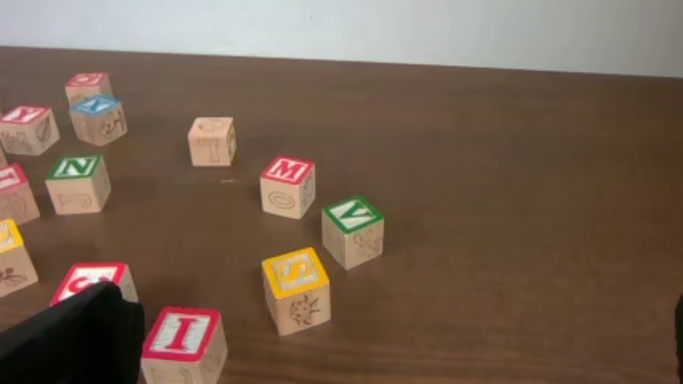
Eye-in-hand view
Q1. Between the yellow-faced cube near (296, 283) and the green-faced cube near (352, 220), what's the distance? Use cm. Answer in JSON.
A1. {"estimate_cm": 6.0}

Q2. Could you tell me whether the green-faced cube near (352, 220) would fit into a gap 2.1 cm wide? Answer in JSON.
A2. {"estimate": false}

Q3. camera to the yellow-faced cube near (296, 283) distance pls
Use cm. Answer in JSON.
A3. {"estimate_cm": 28.2}

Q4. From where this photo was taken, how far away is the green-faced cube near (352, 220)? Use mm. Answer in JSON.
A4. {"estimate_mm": 329}

